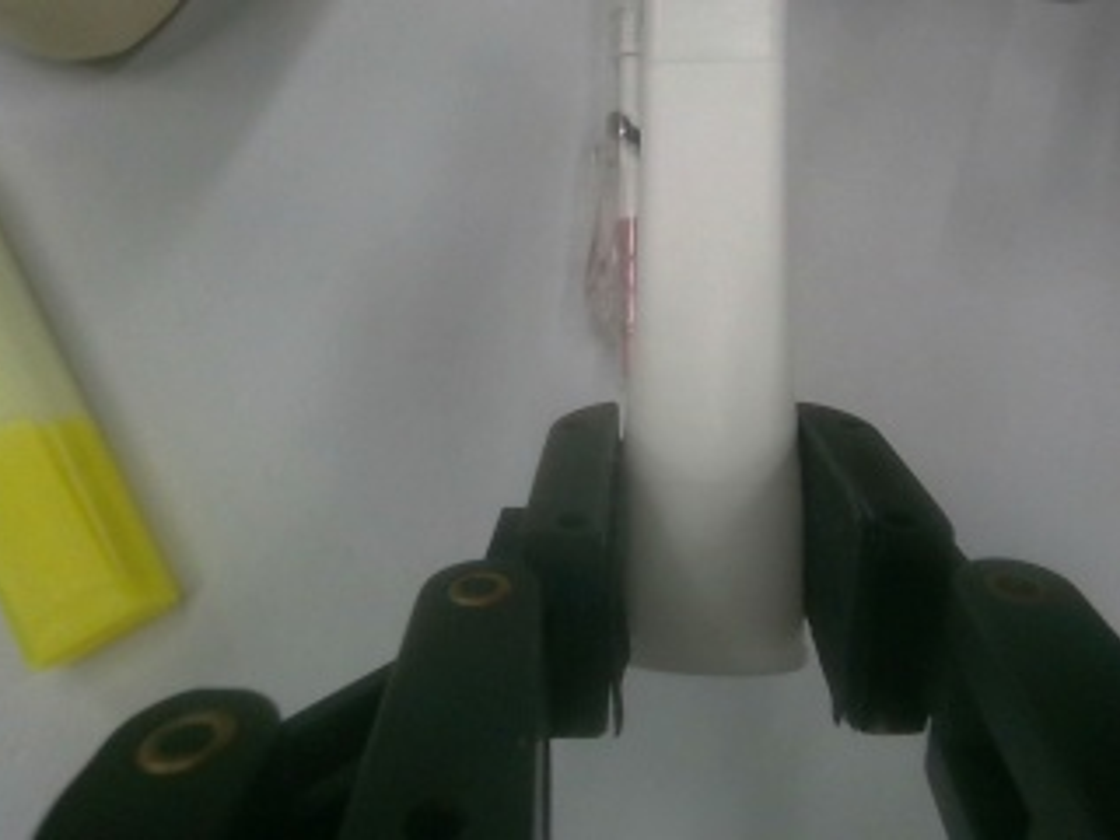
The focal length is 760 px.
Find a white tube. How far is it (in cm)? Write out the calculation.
Position in the image: (712, 449)
Edges: (635, 339), (785, 335)
Size in the image = √((785 - 635)² + (339 - 335)²) = 150 px
Actual size ≈ 1.7 cm
Depth = focal length · actual size / size in the image = 760 · 1.7 / 150 = 8.6 cm
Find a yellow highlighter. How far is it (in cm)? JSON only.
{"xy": [33, 481], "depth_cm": 13.5}
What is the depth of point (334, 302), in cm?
16.6
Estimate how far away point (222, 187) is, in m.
0.169
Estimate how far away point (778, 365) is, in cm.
8.5
